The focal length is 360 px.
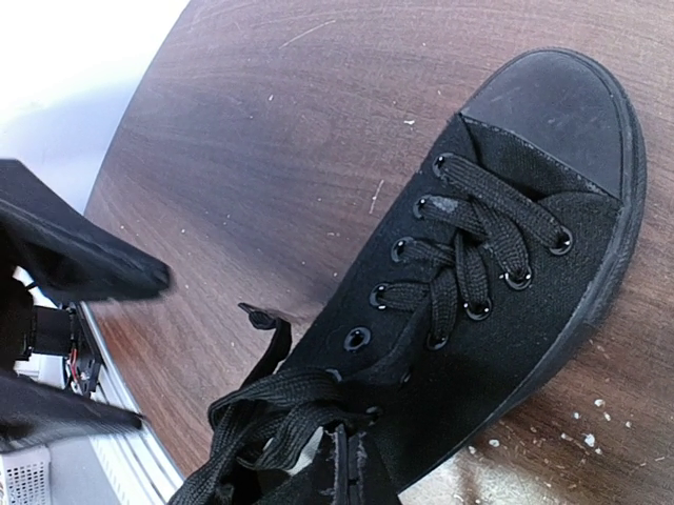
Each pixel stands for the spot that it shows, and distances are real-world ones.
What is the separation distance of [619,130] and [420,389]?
107mm

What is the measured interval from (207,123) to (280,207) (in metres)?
0.141

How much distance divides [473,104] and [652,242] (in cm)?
9.1

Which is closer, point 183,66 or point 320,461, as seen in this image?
point 320,461

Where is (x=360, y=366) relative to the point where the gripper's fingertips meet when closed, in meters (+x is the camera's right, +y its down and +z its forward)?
(0.004, -0.020, 0.011)

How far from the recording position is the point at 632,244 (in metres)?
0.088

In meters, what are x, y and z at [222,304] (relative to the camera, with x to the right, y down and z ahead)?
(-0.079, 0.036, 0.225)

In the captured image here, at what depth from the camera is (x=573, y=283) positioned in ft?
0.306

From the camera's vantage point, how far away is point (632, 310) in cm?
10.5

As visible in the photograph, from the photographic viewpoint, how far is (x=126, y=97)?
459 millimetres

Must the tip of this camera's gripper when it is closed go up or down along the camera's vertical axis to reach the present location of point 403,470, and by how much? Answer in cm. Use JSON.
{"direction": "down", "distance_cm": 2.4}

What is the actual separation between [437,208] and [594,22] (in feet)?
0.489

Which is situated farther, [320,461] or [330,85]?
[330,85]

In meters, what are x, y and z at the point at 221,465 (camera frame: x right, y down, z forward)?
(-0.035, 0.063, 0.087)

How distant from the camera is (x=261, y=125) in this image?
24.4cm

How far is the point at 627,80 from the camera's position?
0.385ft

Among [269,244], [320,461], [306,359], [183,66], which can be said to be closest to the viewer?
[320,461]

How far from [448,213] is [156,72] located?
1.638 ft

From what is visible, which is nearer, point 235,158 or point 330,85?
point 330,85

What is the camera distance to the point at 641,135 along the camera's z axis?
0.086 metres

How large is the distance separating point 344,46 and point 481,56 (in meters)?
0.099

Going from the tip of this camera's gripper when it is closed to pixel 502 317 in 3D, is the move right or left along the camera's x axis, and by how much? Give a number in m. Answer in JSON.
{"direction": "right", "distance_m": 0.048}

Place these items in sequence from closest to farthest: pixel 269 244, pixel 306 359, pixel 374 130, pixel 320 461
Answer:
1. pixel 320 461
2. pixel 306 359
3. pixel 374 130
4. pixel 269 244

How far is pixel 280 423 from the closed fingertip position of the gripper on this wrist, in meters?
0.020

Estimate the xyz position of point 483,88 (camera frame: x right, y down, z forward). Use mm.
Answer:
(52, -59, 116)

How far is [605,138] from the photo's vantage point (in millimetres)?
87

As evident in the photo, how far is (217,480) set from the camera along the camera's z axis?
0.281 ft
